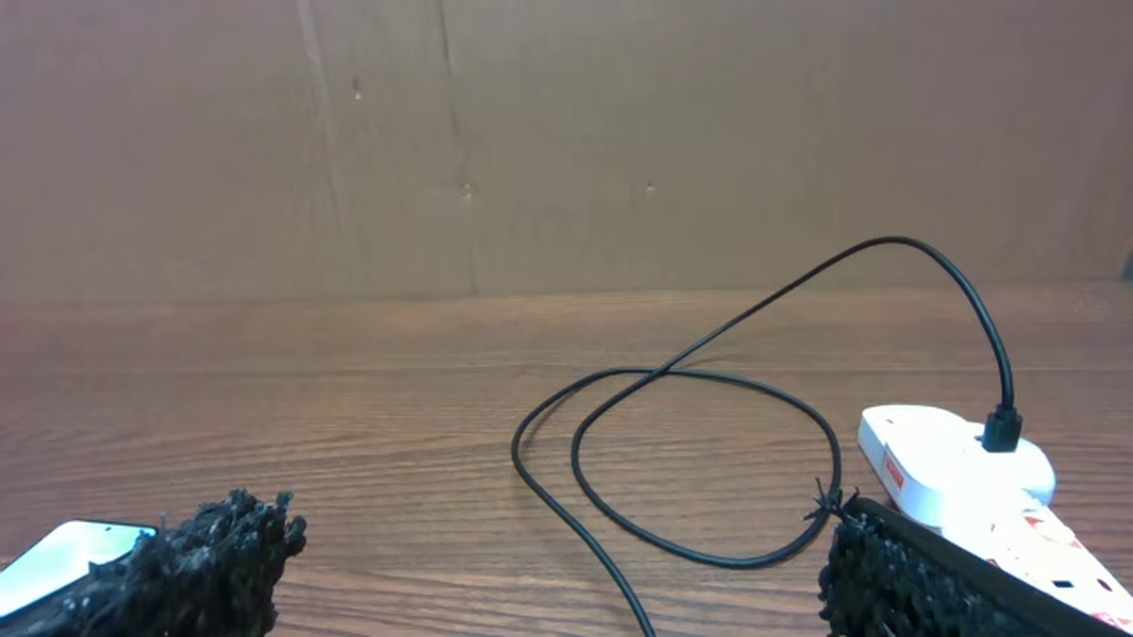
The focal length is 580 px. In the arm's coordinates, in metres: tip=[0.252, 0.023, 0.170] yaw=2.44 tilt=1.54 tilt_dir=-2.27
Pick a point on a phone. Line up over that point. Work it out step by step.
Phone: pixel (84, 542)
Spot straight below the gripper: below the image
Offset right in the image ~ -0.299 m
Offset up in the image ~ 0.169 m
Image right, in the arm's axes = (cos(yaw), sin(yaw)) = (cos(2.44), sin(2.44)) = (-0.764, 0.645)
Image up, in the arm's axes = (-sin(yaw), cos(yaw)) = (-0.645, -0.764)
Move = offset right * image right + offset up * image up = -0.299 * (-0.764, 0.645) + 0.169 * (-0.645, -0.764) = (0.119, -0.322) m
Goal = tip + move = (0.252, 0.023) + (0.119, -0.322) = (0.371, -0.299) m
Length of the move = sqrt(0.119**2 + (-0.322)**2) = 0.343 m
Lined up already (within 0.02 m)? 0.343 >= 0.02, so no
